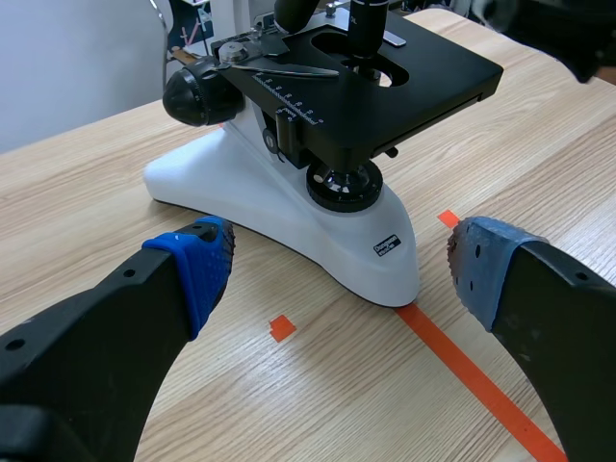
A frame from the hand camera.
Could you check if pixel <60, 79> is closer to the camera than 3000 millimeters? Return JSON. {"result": true}
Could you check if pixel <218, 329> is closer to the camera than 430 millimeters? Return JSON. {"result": true}
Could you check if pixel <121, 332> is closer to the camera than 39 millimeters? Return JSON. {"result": false}
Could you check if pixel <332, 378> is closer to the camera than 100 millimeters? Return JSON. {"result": false}
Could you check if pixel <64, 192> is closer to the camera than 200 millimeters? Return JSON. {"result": false}
